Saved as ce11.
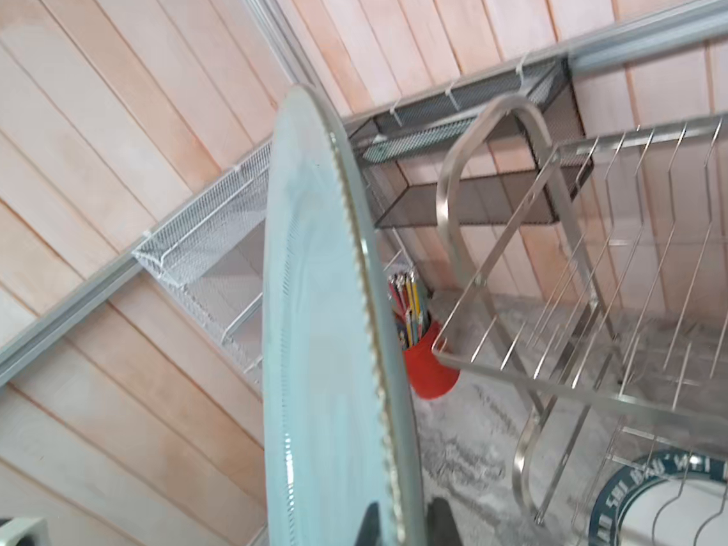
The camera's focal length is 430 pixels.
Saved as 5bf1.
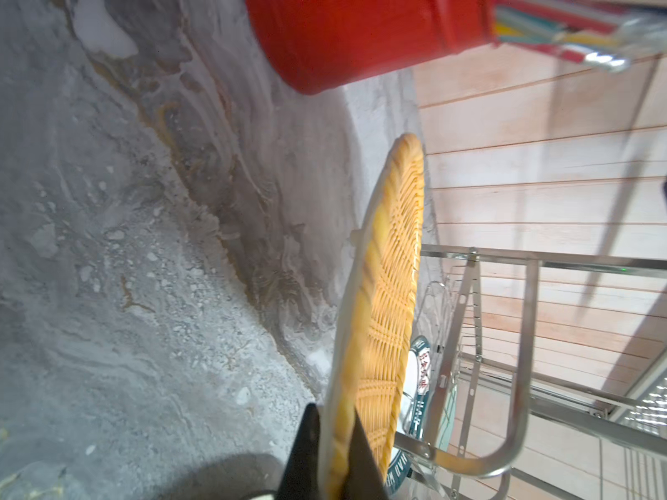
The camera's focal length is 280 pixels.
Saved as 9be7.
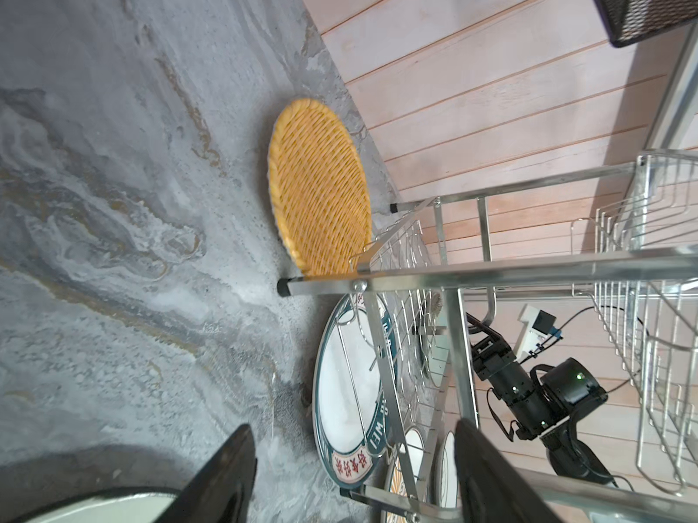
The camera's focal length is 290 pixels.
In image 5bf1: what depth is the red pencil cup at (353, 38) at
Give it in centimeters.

14.4

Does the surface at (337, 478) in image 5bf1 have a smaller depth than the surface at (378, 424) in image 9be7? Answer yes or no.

Yes

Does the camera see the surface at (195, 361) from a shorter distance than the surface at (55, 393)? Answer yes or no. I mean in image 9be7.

No

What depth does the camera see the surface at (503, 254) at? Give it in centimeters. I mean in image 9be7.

75.0

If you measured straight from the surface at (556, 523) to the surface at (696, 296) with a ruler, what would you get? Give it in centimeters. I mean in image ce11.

35.1

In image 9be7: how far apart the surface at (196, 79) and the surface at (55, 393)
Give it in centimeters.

18.8

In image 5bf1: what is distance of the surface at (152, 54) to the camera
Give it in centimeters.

11.9

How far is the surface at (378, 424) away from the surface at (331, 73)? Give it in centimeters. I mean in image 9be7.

41.9

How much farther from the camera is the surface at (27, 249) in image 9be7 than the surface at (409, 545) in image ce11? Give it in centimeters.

6.3

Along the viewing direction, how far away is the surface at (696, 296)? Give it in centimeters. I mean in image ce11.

55.6

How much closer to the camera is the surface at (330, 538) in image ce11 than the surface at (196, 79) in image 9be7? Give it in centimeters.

5.6

